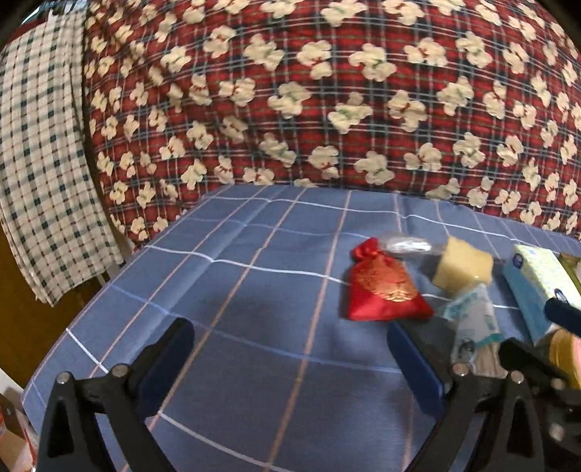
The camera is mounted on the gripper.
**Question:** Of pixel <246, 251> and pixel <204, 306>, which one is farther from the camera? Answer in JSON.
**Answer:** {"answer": "pixel <246, 251>"}

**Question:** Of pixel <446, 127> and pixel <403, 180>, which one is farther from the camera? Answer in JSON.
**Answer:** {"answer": "pixel <403, 180>"}

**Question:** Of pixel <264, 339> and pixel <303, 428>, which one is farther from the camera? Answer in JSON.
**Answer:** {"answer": "pixel <264, 339>"}

